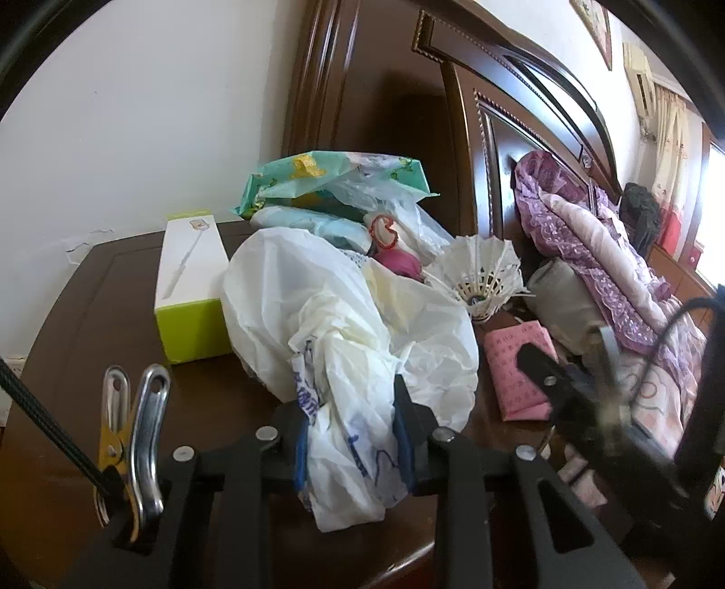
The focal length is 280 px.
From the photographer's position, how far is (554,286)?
1.054 ft

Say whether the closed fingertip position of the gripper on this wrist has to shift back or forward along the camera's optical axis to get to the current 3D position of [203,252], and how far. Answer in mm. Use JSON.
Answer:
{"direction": "forward", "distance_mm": 49}

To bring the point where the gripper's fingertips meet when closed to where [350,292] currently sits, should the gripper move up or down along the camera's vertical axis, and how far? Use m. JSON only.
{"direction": "up", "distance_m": 0.043}

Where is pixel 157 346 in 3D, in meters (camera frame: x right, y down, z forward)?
(-0.129, 0.025, 0.152)

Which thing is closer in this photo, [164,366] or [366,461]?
[366,461]

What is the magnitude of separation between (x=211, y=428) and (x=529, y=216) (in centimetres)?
45.1

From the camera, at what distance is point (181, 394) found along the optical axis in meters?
0.129

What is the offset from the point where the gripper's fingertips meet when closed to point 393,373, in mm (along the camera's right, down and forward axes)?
(17, -10, -23)

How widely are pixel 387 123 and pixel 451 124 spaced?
10.7 centimetres

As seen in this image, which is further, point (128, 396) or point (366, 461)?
point (128, 396)

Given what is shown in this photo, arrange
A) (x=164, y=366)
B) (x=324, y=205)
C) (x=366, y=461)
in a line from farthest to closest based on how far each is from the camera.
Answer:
(x=324, y=205), (x=164, y=366), (x=366, y=461)

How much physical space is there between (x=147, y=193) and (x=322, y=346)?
1.144 ft

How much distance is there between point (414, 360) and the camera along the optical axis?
4.43 inches

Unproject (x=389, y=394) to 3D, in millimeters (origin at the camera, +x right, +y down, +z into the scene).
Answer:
(14, 31, 99)

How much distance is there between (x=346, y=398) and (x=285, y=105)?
14.64 inches

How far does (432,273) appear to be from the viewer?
7.28 inches

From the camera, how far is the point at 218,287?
0.147 metres

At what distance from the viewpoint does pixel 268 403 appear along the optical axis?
0.139 meters

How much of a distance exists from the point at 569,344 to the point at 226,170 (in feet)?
1.757

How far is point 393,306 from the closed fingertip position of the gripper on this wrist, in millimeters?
42

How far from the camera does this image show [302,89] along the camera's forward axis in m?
0.259

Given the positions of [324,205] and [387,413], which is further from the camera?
[324,205]

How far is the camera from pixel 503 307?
1.255ft

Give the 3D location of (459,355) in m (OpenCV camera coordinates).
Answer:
(0.048, 0.020, 0.115)

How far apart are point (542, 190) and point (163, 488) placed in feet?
1.828

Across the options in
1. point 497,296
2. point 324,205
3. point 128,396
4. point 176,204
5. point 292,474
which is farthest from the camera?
point 176,204

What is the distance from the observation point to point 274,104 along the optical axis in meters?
0.284
